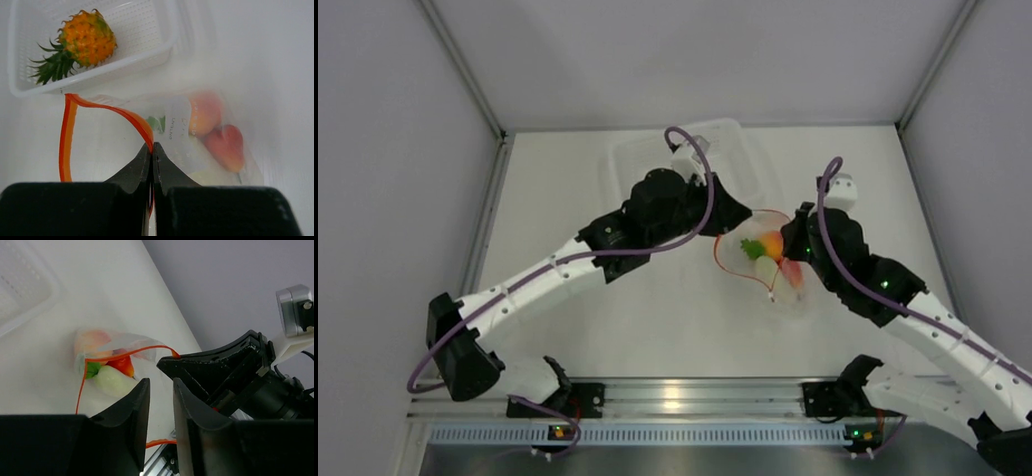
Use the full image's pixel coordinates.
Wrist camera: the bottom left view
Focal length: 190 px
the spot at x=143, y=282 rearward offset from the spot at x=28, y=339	238 mm.
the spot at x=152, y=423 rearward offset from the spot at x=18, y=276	148 mm.
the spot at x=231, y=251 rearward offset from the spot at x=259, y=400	350 mm.
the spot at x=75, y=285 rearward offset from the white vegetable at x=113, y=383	90 mm.
